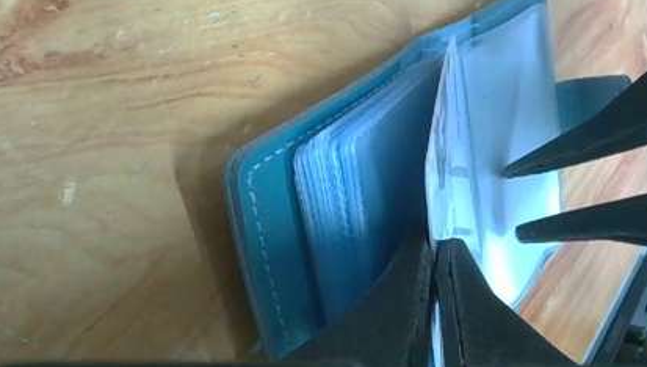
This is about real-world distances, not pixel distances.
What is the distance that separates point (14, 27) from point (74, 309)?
4.0 cm

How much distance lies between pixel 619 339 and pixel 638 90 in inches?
9.00

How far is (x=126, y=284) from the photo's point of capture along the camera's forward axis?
0.11 metres

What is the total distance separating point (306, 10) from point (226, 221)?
0.05 metres

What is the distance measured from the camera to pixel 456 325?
0.09 m

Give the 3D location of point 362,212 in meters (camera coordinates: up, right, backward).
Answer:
(-0.006, 0.009, -0.142)

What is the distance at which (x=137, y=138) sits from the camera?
11.2cm

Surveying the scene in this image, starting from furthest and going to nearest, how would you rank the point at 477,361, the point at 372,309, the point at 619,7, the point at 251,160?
the point at 619,7
the point at 251,160
the point at 372,309
the point at 477,361

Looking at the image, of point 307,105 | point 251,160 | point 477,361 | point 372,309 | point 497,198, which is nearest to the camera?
point 477,361

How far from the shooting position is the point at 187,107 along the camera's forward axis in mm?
119

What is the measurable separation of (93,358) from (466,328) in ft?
0.19

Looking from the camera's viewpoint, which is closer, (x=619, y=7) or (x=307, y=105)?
(x=307, y=105)

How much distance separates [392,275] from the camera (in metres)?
0.12

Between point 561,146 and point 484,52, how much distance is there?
0.04 meters

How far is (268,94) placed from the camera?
0.437 feet

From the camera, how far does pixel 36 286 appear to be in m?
0.10

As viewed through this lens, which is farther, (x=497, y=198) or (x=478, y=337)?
(x=497, y=198)

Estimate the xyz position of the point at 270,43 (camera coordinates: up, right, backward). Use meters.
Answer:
(0.027, -0.010, -0.132)

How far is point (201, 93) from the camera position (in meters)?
0.12

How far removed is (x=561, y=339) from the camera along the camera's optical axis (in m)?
0.29

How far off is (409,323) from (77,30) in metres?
0.06

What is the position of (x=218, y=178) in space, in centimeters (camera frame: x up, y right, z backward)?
(0.1, -1.8, -12.6)

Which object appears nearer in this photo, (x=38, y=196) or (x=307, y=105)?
(x=38, y=196)
